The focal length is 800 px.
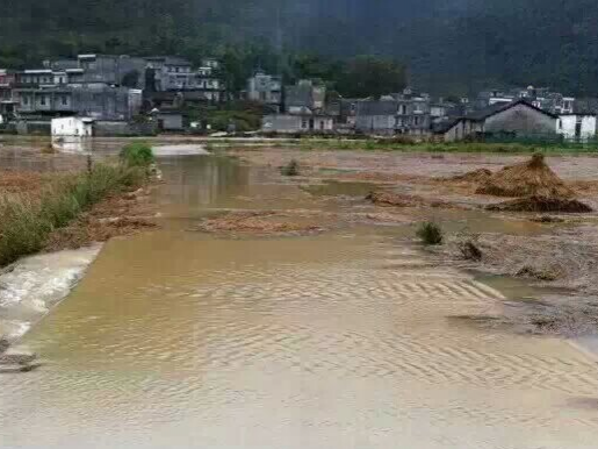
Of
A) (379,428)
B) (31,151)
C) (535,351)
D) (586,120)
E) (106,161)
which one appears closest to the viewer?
(379,428)

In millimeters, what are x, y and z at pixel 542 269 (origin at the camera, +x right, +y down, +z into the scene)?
(3012, 555, 10156)

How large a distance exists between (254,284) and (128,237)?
13.0 feet

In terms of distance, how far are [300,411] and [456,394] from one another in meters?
1.14

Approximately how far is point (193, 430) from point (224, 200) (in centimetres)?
1452

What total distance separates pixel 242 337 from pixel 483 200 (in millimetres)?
14185

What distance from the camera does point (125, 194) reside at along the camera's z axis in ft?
63.8

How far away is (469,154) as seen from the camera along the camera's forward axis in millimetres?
49181

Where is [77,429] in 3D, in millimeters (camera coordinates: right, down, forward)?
(-1282, 1186, 4554)

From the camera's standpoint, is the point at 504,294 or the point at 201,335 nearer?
the point at 201,335

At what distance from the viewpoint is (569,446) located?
4.57m

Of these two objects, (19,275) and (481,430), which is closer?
(481,430)

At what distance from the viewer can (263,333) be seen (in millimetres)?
6846

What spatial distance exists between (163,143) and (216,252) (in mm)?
49321

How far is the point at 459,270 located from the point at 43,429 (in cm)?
646

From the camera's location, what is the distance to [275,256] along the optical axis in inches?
431

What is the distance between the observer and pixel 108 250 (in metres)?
11.0

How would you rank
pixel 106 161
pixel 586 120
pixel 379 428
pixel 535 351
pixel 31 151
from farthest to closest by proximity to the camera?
1. pixel 586 120
2. pixel 31 151
3. pixel 106 161
4. pixel 535 351
5. pixel 379 428

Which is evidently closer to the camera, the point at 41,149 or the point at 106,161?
the point at 106,161

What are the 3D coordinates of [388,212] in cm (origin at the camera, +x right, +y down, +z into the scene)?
(184, -25, 1676)

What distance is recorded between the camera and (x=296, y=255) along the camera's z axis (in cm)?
1109

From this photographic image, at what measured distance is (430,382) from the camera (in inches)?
223

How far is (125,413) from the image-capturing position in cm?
485
